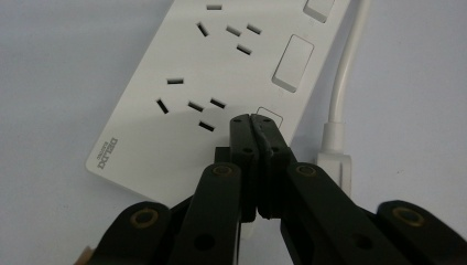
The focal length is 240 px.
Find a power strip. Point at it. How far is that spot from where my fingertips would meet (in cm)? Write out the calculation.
Where the fingertips would meet: at (254, 136), depth ≈ 11.2 cm
Power strip: at (232, 63), depth ≈ 12.2 cm
Ahead = object depth - fingertip depth = 12.2 - 11.2 = 1.0 cm
Right of the fingertips ≈ -1.0 cm
Down from the fingertips ≈ -3.7 cm
Distance = √(ahead² + right² + down²) = √(1.0² + (-1.0)² + (-3.7)²) = 4.0 cm
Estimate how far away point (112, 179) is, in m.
0.108
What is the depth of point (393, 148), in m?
0.160
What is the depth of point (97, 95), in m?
0.133
